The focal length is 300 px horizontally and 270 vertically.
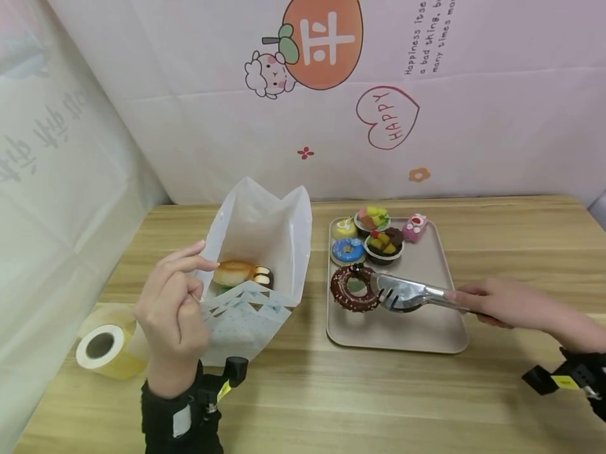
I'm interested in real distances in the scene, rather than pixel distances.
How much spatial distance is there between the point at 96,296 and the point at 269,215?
44.7 centimetres

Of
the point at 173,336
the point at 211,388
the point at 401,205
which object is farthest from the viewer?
the point at 401,205

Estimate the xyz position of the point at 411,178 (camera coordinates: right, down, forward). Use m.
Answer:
(0.242, -0.121, 0.686)

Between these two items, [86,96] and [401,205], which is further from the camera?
[401,205]

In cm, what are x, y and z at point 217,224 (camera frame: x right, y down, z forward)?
(-9.8, -0.3, 33.6)

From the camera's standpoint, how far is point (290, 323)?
0.54m

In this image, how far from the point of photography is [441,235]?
660 millimetres

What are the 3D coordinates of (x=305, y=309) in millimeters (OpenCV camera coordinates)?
(4, 169, 555)

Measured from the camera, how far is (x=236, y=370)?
0.34 m

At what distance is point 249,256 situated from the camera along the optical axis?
572 mm

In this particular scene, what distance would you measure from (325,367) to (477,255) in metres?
0.39

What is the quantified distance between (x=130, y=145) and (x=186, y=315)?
23.05 inches

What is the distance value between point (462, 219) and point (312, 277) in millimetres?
375

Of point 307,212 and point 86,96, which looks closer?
point 307,212

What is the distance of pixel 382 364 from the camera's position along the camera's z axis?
0.48 m

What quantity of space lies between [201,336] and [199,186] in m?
0.56

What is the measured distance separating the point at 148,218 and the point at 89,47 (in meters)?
0.43

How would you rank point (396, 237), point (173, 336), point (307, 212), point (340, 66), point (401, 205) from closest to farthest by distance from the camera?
point (173, 336)
point (307, 212)
point (340, 66)
point (396, 237)
point (401, 205)

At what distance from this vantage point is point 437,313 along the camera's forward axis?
0.52 meters

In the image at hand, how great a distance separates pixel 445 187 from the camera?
706mm

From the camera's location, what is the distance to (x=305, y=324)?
53.3 centimetres

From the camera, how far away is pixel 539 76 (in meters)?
0.51
